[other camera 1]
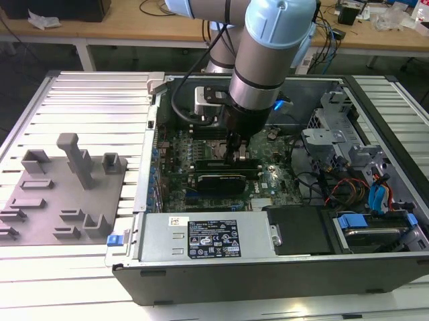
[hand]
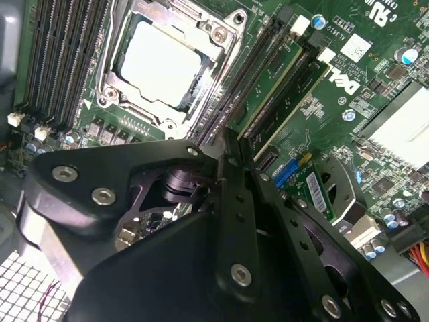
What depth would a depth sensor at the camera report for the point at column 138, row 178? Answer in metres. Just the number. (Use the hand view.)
0.090

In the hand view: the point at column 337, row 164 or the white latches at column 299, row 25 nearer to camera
white latches at column 299, row 25

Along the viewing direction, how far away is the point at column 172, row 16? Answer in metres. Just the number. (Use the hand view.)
0.151

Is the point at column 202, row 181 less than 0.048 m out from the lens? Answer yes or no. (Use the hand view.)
No.

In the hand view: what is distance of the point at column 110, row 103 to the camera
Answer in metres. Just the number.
0.190

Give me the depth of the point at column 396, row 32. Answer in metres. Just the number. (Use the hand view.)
0.146

